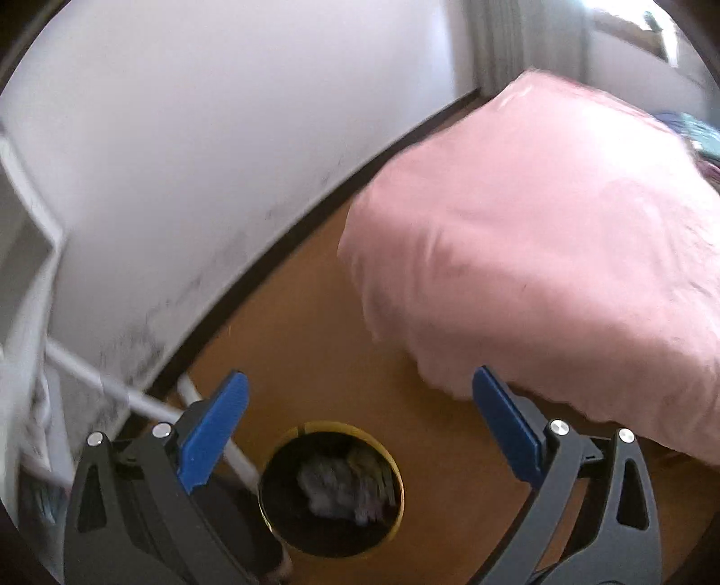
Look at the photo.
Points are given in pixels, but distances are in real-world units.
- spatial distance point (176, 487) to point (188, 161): 809 mm
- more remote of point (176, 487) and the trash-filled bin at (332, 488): the trash-filled bin at (332, 488)
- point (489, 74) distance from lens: 1546 mm
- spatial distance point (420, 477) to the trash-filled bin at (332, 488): 226 mm
